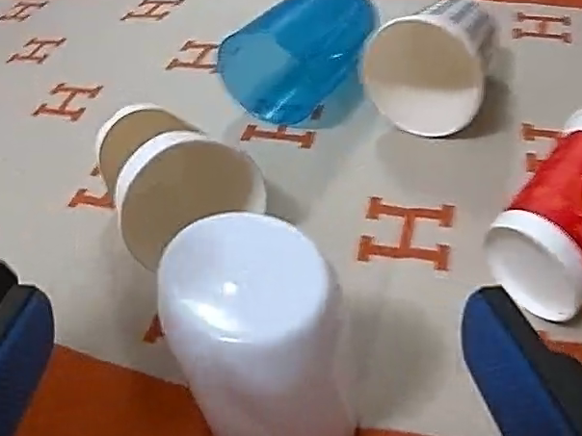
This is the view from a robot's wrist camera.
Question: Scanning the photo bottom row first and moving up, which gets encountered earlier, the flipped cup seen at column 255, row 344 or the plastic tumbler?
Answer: the flipped cup

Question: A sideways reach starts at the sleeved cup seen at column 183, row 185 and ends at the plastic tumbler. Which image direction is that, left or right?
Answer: right

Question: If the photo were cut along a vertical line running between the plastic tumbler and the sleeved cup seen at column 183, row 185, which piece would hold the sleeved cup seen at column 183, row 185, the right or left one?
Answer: left

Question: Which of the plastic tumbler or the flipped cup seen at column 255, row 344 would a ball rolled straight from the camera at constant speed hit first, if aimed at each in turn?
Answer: the flipped cup

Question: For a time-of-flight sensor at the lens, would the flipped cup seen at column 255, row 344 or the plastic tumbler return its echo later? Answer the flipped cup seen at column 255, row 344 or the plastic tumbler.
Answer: the plastic tumbler

